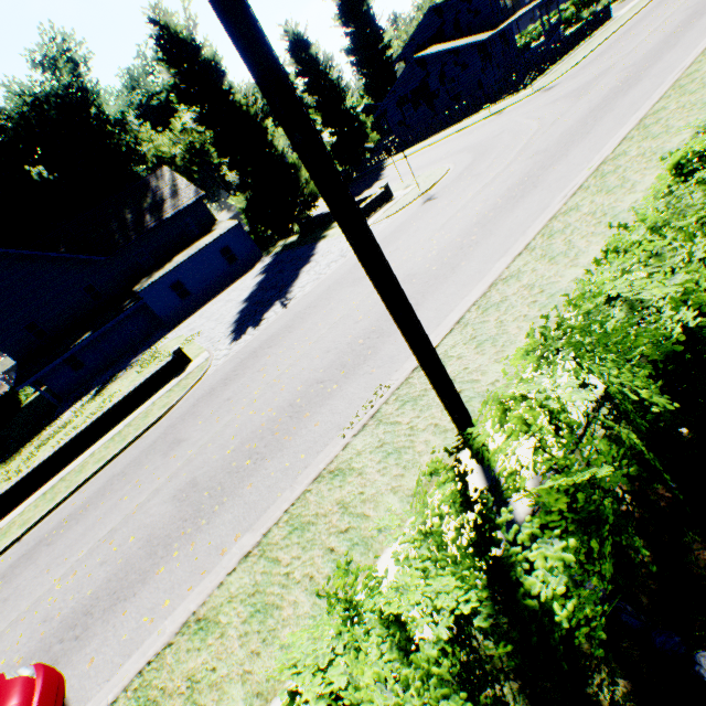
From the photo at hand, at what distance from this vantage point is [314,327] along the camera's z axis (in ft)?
37.8

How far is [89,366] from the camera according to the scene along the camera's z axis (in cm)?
3045

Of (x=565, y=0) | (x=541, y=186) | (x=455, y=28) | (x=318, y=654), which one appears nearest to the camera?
(x=318, y=654)

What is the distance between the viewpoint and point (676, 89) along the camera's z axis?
10609 millimetres

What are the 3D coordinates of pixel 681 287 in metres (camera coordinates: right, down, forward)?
(2.69, -0.54, 2.89)

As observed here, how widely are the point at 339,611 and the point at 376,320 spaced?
7.59 m

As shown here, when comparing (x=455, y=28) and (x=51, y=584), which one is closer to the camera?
(x=51, y=584)

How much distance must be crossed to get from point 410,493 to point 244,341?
1132 cm

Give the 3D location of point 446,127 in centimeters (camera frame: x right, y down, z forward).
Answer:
(850, -2057, 3219)

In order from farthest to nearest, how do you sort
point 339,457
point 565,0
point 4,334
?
point 565,0, point 4,334, point 339,457

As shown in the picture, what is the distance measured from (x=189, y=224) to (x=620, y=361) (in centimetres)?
4721

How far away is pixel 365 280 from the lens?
489 inches

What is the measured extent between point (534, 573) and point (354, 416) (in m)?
4.77

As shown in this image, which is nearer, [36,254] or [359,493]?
[359,493]

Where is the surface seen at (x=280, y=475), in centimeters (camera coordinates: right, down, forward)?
(-135, 230, 660)

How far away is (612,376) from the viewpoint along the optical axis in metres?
2.81

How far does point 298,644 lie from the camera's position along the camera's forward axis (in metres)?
2.15

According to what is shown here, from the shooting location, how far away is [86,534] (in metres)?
8.84

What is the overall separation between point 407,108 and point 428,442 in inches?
1939

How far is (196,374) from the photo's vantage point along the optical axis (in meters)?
14.1

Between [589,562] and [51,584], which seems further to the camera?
[51,584]

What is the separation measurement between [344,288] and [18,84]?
159 feet

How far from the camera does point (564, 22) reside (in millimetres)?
45375
